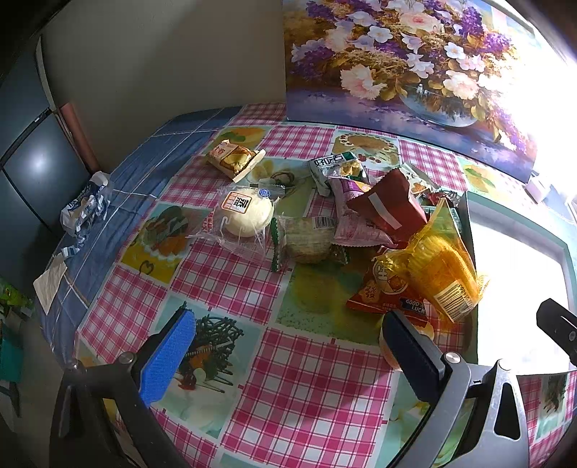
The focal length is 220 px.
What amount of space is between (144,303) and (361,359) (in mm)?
242

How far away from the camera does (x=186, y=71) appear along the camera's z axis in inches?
17.98

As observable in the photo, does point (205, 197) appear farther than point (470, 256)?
Yes

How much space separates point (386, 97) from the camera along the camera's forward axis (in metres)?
0.317

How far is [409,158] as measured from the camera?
0.313m

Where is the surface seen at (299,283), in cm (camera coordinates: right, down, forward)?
(1.2, 3.5, 21.6)

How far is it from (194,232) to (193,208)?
0.049 m

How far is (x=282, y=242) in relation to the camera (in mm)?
221

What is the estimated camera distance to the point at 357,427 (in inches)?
5.16

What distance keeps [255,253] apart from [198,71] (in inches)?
23.92

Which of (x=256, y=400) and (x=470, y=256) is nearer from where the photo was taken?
(x=256, y=400)

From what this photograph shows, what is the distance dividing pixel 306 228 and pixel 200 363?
172mm

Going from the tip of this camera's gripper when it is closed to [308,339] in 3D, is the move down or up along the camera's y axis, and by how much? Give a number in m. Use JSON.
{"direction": "down", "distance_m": 0.047}

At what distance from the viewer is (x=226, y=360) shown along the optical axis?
0.178 metres

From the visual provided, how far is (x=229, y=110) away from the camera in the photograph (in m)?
0.512

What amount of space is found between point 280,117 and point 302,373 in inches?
19.18

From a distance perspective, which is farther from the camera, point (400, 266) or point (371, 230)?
point (371, 230)

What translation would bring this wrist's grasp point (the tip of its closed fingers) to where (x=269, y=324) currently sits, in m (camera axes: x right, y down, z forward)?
(-0.016, 0.037, 0.064)

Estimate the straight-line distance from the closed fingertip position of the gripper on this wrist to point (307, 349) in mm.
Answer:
75

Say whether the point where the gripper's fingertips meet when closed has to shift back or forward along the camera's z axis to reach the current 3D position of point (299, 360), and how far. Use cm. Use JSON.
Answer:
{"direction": "forward", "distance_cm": 4.3}

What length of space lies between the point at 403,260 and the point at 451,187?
22.2 cm

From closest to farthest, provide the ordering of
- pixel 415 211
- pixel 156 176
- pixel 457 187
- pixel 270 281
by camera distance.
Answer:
pixel 415 211, pixel 270 281, pixel 457 187, pixel 156 176

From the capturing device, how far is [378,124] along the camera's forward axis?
1.180ft

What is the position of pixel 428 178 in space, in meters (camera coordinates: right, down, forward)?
(0.205, -0.101, 0.263)

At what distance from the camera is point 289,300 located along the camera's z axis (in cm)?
20.6

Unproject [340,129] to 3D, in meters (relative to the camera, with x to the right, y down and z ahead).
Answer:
(0.103, -0.233, 0.383)

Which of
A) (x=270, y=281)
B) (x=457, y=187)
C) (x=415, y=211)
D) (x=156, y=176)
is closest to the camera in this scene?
(x=415, y=211)
